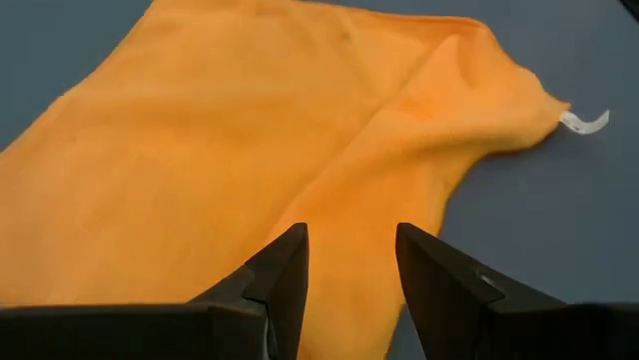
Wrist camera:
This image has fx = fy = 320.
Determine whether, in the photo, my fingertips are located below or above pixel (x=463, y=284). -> above
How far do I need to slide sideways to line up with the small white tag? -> 0.196 m right
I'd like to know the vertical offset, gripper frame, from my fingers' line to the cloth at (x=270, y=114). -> 0.026 m up
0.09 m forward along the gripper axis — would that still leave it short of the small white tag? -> yes
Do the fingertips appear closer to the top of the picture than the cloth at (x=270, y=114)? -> no
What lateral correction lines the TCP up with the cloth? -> 0.045 m left
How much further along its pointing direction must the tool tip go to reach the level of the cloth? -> 0.118 m
